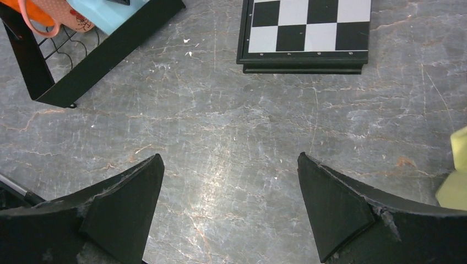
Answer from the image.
**Which way along the image's horizontal axis does the glossy orange mug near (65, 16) need to go to meet the black-and-white checkerboard near (297, 26)? Reply with left or right.**
Right.

**Hey, if I nudge the gripper 0.1 metres forward, are the fingertips going to end up past the glossy orange mug?**
No.

